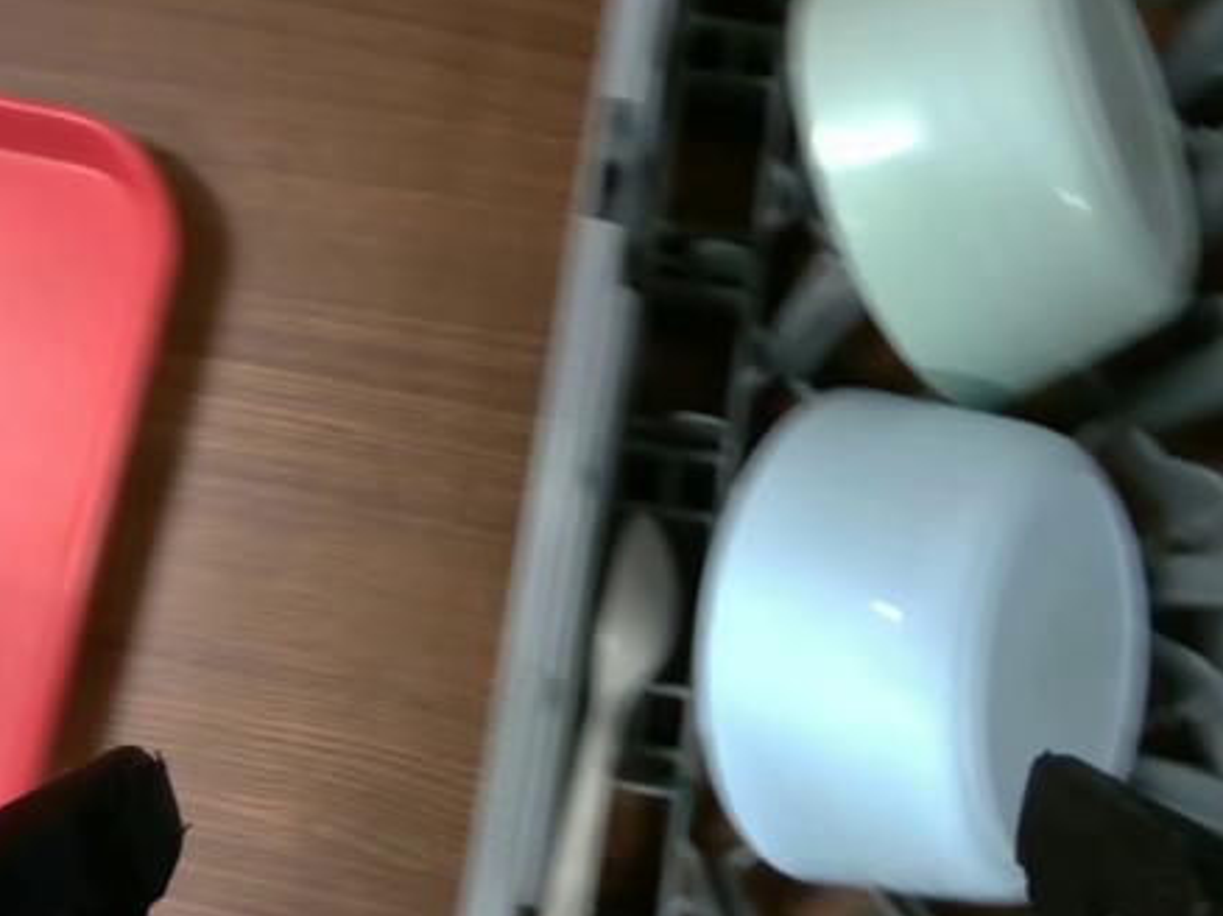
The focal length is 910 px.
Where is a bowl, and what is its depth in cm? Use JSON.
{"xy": [920, 652], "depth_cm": 16.0}
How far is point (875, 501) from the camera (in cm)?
17.5
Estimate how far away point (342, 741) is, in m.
0.285
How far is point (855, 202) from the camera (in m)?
0.188
